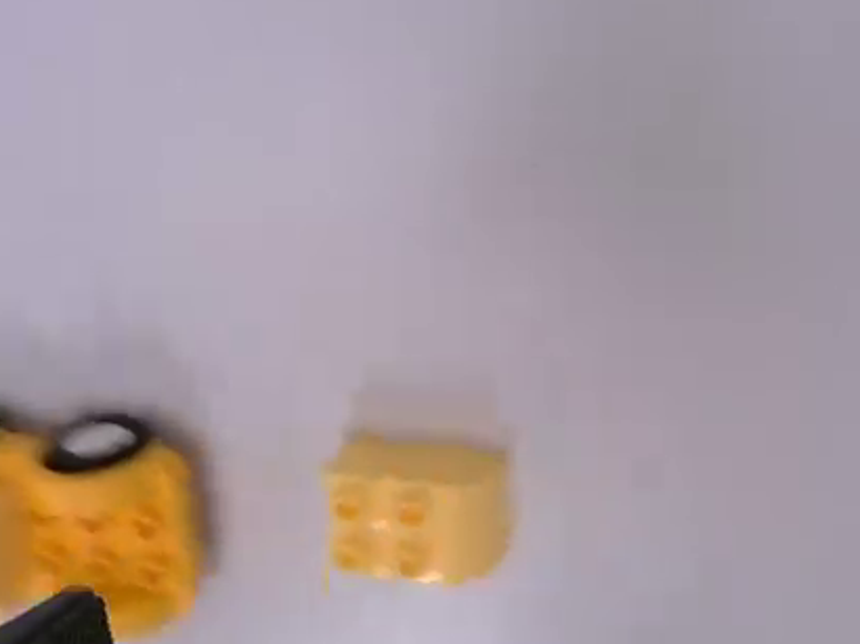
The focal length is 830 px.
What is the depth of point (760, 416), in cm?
21.2
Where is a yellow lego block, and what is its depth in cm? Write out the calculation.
Pixel: (420, 510)
Endpoints: (329, 502), (511, 519)
Span in the image = √((511 − 329)² + (519 − 502)²) = 183 px
True span ≈ 5.0 cm
Depth = focal length × true span ÷ span in the image = 830 × 5.0 ÷ 183 = 22.7 cm
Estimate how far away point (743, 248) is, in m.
0.196
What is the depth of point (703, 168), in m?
0.190
